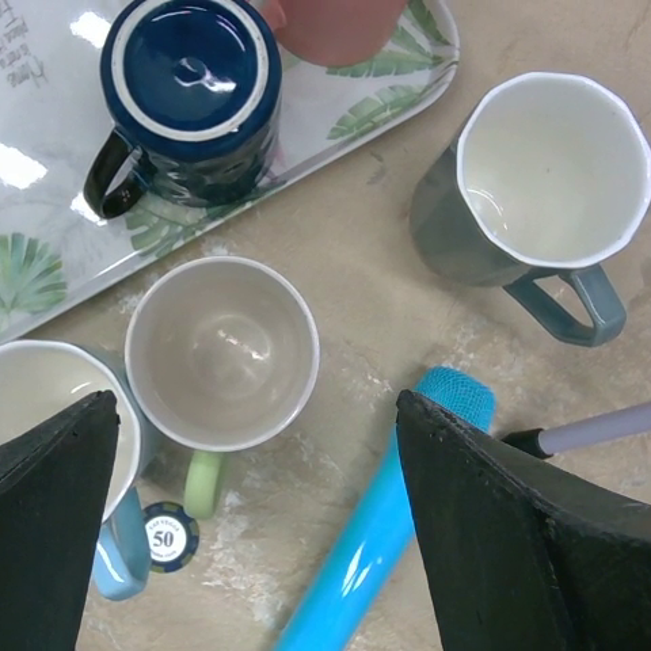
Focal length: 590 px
Q: Which direction in the picture, right or left, would the pink mug at pixel (335, 33) travel if it were pushed directly toward the gripper?
A: left
Q: Taking the gripper as zero, is the pink mug at pixel (335, 33)'s sideways error toward the camera's right or left?
A: right
